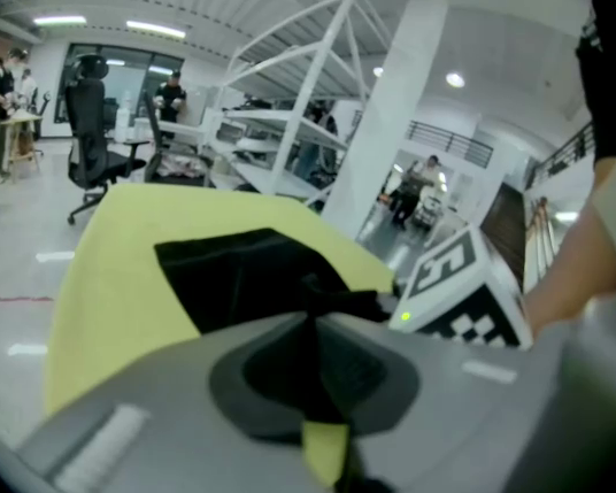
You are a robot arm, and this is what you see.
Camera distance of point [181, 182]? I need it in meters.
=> 0.962
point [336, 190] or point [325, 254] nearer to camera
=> point [325, 254]
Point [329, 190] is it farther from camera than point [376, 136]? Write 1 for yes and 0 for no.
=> 1
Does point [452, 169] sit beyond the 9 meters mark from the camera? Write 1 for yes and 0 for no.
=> 0
